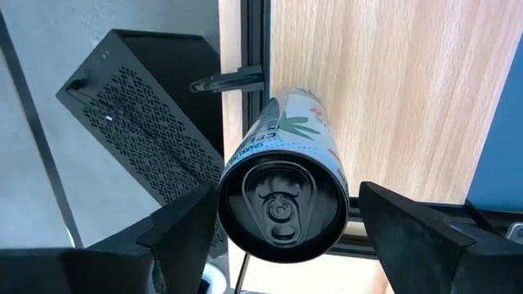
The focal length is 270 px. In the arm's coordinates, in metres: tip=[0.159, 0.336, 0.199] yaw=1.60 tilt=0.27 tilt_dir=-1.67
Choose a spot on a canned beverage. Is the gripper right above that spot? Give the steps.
Canned beverage: at (283, 187)
Where the gripper would land: (288, 196)
Offset right in the picture ~ -0.001 m
Offset up in the picture ~ 0.008 m
Picture right, in the arm's axes = (cos(yaw), sin(yaw)) = (cos(1.60), sin(1.60)) = (-0.029, 1.000)
Picture up, in the arm's axes = (-sin(yaw), cos(yaw)) = (-1.000, -0.029)
Move = offset right * picture right + offset up * picture up = -0.001 * (-0.029, 1.000) + 0.008 * (-1.000, -0.029) = (-0.008, -0.001) m
Target = tip + move = (0.159, 0.336) + (-0.008, -0.001) = (0.151, 0.335) m
Distance to move = sqrt((-0.008)**2 + (-0.001)**2) = 0.008 m
Lined up (within 0.02 m)? 0.008 < 0.02, so yes
